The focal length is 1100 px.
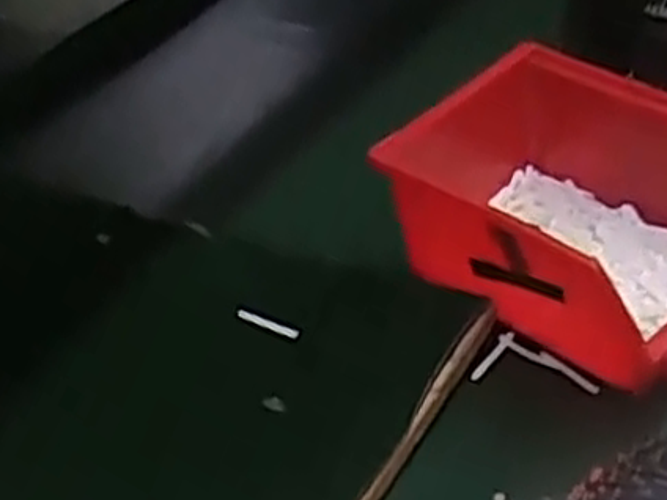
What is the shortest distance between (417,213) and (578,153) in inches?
3.81

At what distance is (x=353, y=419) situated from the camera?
0.411m

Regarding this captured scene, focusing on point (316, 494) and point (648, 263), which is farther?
point (648, 263)

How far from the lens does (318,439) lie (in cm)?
40.5

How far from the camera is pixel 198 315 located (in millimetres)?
450

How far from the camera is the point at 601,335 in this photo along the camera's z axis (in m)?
0.412

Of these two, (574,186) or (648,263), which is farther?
(574,186)

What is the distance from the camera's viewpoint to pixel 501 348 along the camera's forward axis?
0.455 meters

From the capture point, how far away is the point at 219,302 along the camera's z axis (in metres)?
0.468

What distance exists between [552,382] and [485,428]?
4.3 centimetres

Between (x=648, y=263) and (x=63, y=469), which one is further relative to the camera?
(x=648, y=263)

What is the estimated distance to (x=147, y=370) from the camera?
42.0 centimetres

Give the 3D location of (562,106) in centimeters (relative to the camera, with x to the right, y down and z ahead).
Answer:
(10.5, -6.6, 49.6)

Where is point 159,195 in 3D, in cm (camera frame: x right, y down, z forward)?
(-13.5, -4.2, 85.3)

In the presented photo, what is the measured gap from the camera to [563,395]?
1.432 feet

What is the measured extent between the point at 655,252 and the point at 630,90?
0.230ft

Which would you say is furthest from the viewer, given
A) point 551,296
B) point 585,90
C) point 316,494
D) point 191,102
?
point 191,102

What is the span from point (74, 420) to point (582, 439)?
0.616 ft

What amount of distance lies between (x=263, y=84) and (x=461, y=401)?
44.6 cm

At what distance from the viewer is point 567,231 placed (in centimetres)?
48.3

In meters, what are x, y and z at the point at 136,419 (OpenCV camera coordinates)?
(-0.072, 0.062, 0.402)

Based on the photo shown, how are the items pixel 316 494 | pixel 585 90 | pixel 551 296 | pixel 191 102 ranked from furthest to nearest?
pixel 191 102, pixel 585 90, pixel 551 296, pixel 316 494

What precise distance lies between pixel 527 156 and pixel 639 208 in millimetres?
65
